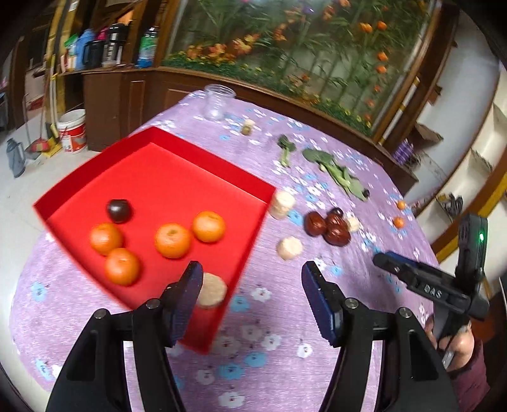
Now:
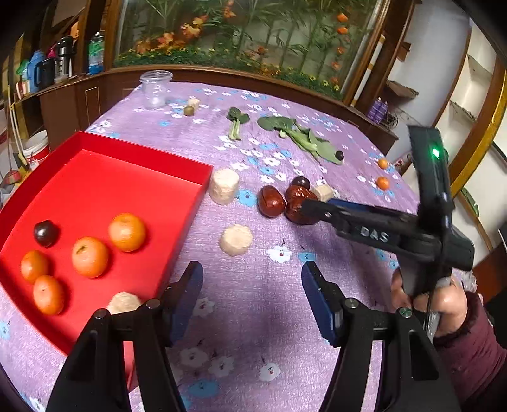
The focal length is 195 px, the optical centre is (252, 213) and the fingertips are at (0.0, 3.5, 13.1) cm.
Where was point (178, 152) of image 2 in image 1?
[245, 169]
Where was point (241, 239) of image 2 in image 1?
[295, 248]
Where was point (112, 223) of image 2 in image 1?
[199, 216]
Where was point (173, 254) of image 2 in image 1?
[246, 252]
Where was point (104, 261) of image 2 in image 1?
[187, 247]
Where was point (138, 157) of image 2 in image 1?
[211, 165]
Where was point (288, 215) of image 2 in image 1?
[326, 237]
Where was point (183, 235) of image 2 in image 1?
[253, 238]
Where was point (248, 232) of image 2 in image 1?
[300, 244]
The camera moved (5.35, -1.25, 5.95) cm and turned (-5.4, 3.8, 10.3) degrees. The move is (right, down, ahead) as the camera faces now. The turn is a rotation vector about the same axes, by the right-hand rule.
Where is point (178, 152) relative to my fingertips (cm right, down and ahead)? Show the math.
Match in image 1: (245, 169)
Lens distortion: too large to triangulate
Depth ≈ 26.5 cm
Right of the camera ≈ -11.0 cm
Down from the camera ≈ -9.0 cm
From the fingertips = (right, down, depth) - fingertips = (-11.0, -9.0, 26.5) - (0.0, 3.5, 13.1) = (-11.0, -12.5, 13.4) cm
Would the fingertips close on that exact spot? no
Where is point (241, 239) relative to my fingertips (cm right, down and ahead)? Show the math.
Match in image 1: (295, 248)
Lens distortion: small
Without the rotation = (295, 248) rotated by (5.4, -3.8, -10.3) degrees = (285, 222)
Disparity in x = 285 - 241 = 44 px
Pixels from centre = 285 - 252 = 33 px
Depth = (focal length × move right - pixels from centre × move ahead) / disparity = (195 × 5.35 - 33 × 5.95) / 44 = (1043.25 - 196.35) / 44 = 846.9 / 44 = 19.2 cm
Right of the camera = (x - centre x) × depth / focal length = (241 - 252) × 19.2 / 195 = -1.1 cm
Down from the camera = (y - centre y) × depth / focal length = (239 - 213) × 19.2 / 195 = 2.6 cm
From the fingertips = (right, down, depth) - fingertips = (-1.1, 2.6, 19.2) - (0.0, 3.5, 13.1) = (-1.1, -0.9, 6.1) cm
Would the fingertips close on that exact spot? no
